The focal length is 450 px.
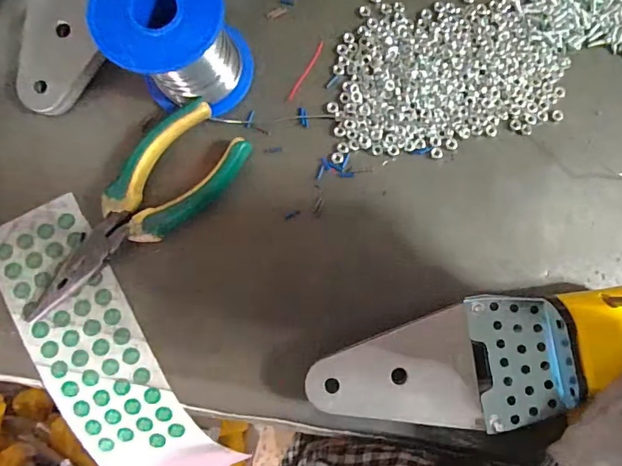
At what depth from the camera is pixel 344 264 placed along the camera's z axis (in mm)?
277

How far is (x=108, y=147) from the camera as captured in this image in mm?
299

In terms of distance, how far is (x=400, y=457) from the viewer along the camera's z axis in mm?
235

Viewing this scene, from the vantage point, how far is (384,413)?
0.237 m

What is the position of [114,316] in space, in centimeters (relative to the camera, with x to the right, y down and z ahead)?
(-11.3, 4.9, 28.7)

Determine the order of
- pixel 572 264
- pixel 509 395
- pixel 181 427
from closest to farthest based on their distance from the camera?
pixel 509 395
pixel 572 264
pixel 181 427

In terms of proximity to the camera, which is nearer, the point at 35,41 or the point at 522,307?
the point at 522,307

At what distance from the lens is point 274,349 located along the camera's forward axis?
0.274 metres

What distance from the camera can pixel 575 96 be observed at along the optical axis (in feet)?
0.885

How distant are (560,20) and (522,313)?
193 mm

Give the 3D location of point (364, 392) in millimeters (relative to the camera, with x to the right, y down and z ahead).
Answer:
(30, 85, 239)

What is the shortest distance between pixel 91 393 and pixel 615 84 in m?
0.376

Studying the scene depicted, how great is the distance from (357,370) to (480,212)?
0.396 feet

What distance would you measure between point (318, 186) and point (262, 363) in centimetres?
11.1

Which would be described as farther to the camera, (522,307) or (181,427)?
(181,427)

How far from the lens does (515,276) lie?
0.263 metres

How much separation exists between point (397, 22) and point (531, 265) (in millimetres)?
177

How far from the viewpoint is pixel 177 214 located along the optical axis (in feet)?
0.918

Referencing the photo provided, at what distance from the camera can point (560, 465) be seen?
196 millimetres

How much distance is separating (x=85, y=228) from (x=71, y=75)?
0.092 m

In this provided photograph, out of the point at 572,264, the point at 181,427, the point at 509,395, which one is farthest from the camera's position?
the point at 181,427

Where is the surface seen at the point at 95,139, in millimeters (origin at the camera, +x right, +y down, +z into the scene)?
(-129, -58, 300)

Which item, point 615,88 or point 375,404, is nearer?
point 375,404
